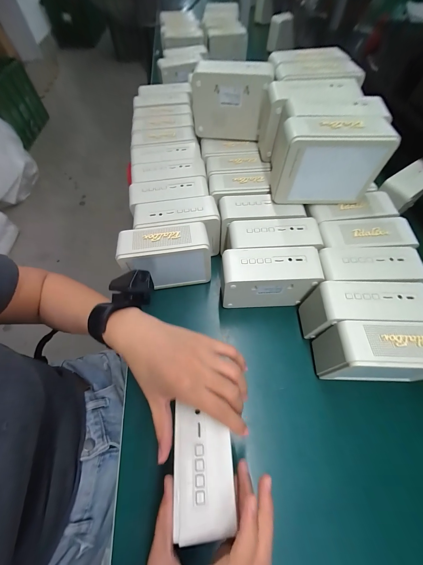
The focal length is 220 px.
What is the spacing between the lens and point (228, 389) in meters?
0.224

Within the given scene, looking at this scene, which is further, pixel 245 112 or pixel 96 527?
pixel 245 112

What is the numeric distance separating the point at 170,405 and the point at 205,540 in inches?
4.16

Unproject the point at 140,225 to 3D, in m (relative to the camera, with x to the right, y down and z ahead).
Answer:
(-0.112, -0.090, 0.353)

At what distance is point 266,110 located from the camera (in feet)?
1.315

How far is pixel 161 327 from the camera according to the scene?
0.825 ft

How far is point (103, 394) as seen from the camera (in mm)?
381

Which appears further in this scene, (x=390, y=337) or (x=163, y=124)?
(x=163, y=124)

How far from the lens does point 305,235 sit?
33.8 cm

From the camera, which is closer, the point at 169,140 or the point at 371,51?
the point at 169,140

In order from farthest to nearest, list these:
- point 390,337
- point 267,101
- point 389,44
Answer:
point 389,44
point 267,101
point 390,337

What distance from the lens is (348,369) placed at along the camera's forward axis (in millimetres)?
327

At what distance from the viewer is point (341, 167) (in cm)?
34.0

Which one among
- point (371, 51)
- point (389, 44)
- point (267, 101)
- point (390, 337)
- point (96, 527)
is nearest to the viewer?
point (390, 337)

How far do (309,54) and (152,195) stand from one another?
1.188 feet

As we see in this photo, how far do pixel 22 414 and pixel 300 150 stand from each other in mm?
421

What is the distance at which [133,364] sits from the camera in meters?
0.234

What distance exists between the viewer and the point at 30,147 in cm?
184.5

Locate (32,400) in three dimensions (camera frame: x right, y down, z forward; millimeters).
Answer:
(-181, 119, 227)

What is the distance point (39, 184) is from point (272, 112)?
173.0 cm

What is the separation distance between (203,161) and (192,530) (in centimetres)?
49.9

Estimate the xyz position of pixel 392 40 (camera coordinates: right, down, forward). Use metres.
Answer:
(0.624, -0.835, 0.773)

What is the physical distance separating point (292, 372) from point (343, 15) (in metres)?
1.515
